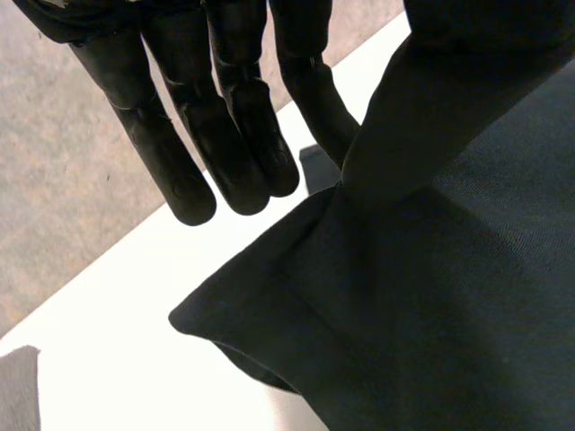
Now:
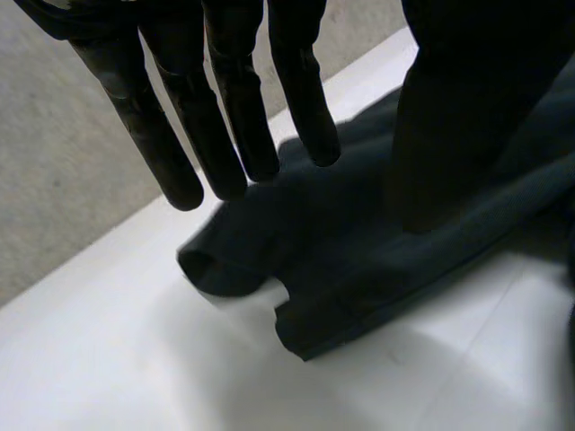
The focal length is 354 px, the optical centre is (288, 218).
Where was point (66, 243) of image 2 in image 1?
[119, 225]
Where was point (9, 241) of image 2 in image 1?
[77, 226]
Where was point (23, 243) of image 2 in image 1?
[87, 227]
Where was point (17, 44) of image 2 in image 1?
[67, 64]
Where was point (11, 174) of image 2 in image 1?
[73, 173]
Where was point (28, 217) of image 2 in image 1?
[88, 206]
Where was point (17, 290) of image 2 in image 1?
[86, 263]
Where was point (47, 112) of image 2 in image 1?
[95, 119]
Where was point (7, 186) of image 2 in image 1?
[71, 182]
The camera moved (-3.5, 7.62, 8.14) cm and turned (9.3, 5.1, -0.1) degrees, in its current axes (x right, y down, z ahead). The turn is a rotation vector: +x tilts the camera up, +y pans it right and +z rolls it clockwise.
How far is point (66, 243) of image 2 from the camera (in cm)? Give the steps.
Match in image 1: (119, 225)
Lens distortion: small
With the camera's turn undone = (119, 225) rotated by (-9.3, -5.1, 0.1) degrees = (75, 285)
Disparity in y = 285 - 243 = 42 px
Pixels from centre = 285 - 218 = 67 px
Depth = (focal length · move down - pixels from centre · move ahead) / disparity = (354 · 7.62 - 67 · 8.14) / 42 = (2697.48 - 545.38) / 42 = 2152.1 / 42 = 51.2 cm
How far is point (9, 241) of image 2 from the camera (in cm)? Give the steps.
Match in image 1: (77, 226)
Lens distortion: small
With the camera's turn undone = (77, 226) rotated by (-9.3, -5.1, 0.1) degrees = (27, 286)
Disparity in y = 286 - 241 = 45 px
Pixels from centre = 286 - 218 = 68 px
Depth = (focal length · move down - pixels from centre · move ahead) / disparity = (354 · 7.62 - 68 · 8.14) / 45 = (2697.48 - 553.52) / 45 = 2143.96 / 45 = 47.6 cm
